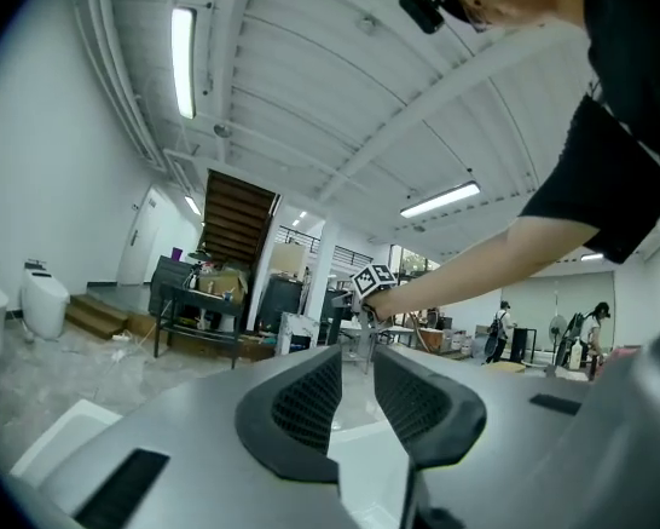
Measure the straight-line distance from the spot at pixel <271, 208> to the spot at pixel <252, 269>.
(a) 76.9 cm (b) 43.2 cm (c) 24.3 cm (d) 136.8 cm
d
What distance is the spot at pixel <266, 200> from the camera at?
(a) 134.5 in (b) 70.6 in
a
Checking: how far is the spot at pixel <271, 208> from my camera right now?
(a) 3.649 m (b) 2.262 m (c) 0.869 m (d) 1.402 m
a
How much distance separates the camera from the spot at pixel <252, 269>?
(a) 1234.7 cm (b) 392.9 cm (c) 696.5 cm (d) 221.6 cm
b
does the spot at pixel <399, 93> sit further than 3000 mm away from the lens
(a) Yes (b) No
b
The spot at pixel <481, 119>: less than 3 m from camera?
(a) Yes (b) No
a
